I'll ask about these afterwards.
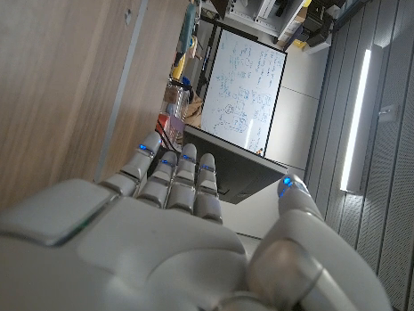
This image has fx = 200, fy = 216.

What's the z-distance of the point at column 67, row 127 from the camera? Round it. 18 cm
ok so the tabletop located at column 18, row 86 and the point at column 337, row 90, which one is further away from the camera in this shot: the point at column 337, row 90
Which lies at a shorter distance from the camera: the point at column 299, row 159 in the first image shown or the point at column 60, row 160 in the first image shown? the point at column 60, row 160 in the first image shown
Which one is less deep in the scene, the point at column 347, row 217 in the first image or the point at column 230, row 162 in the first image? the point at column 230, row 162 in the first image
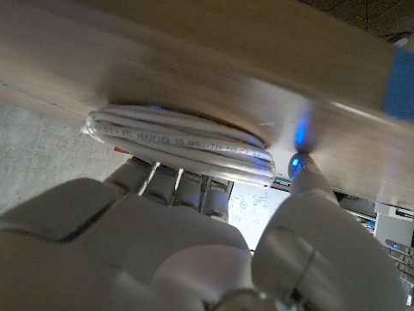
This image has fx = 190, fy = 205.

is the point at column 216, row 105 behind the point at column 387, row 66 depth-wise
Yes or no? yes
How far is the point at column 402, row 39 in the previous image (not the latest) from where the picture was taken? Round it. 159 cm
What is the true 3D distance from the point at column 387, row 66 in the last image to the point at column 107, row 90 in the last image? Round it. 13 cm
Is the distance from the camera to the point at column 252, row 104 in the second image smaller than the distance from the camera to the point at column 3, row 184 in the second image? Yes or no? yes
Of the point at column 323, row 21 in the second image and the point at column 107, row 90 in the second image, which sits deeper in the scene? the point at column 107, row 90 in the second image
